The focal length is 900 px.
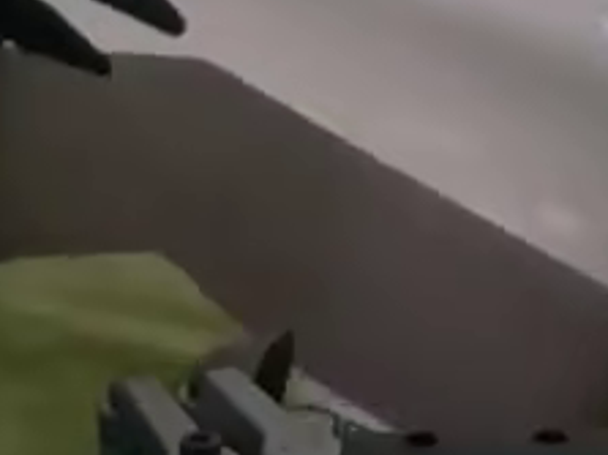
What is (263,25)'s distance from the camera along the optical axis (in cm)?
83.7

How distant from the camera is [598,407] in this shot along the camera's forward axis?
46.2 cm

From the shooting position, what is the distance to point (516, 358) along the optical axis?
495 mm

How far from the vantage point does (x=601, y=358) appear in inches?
20.19

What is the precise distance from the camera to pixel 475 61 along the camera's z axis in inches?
27.90

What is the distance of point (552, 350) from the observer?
0.514 meters

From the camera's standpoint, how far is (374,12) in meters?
0.761

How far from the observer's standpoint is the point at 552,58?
26.19 inches

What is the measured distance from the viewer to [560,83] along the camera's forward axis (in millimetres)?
665
